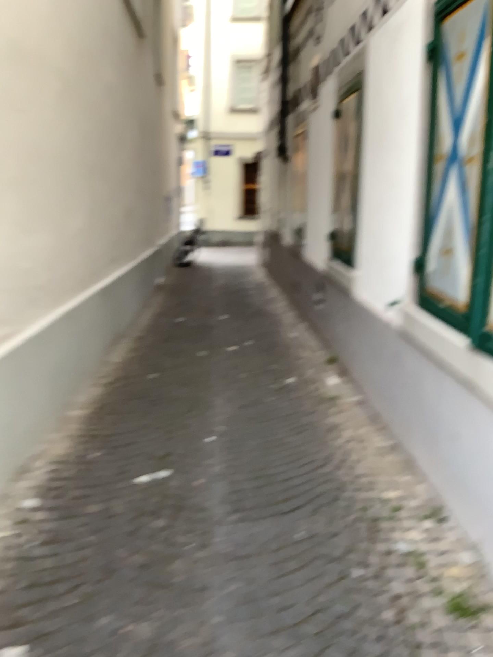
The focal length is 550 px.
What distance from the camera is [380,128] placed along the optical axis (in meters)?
3.63

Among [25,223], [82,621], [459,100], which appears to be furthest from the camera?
[25,223]

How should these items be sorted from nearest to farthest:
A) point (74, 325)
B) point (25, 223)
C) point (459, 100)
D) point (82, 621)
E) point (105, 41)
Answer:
point (82, 621)
point (459, 100)
point (25, 223)
point (74, 325)
point (105, 41)

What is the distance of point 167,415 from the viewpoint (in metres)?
3.85

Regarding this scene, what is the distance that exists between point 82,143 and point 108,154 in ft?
2.81

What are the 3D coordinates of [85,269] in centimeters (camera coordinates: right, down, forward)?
(-127, -45, 432)

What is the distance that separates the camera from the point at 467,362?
7.53 ft

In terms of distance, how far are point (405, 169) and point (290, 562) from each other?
2.12m

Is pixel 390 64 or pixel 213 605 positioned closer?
pixel 213 605

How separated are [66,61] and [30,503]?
2.81 meters

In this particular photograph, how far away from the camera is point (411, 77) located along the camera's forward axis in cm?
297

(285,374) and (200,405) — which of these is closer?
(200,405)

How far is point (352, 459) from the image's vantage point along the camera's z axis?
126 inches

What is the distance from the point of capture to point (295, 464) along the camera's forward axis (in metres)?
3.16

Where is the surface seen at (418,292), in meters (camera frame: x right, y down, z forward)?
(0.89, -0.18, 2.88)

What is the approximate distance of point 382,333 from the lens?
350 centimetres

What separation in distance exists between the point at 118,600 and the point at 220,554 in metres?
0.48

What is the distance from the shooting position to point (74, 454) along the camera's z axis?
125 inches

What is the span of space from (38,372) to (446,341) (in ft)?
7.34

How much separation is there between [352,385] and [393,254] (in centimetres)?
147

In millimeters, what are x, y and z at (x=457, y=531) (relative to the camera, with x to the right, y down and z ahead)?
(905, 885, 2398)

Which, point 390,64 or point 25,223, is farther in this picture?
point 390,64

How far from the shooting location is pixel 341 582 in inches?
85.5
